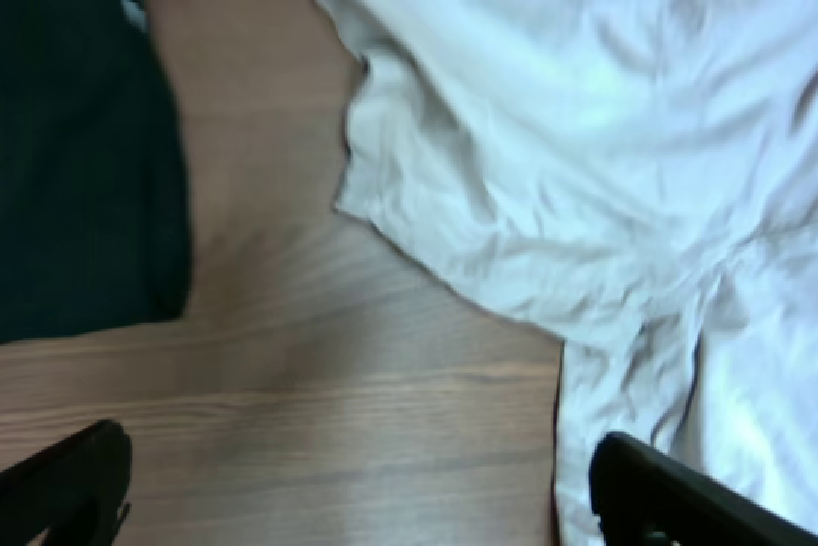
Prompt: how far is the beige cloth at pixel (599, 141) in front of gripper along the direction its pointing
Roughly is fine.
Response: ~33 centimeters

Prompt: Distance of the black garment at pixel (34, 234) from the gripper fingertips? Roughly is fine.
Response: ~33 centimeters

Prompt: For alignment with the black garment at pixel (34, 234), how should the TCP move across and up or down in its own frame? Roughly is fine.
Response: 22 centimeters to the left, 5 centimeters down

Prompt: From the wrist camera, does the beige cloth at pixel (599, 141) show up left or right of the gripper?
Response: Right

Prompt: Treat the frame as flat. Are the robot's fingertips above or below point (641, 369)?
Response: Below

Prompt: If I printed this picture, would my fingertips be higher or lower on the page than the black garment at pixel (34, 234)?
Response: Lower

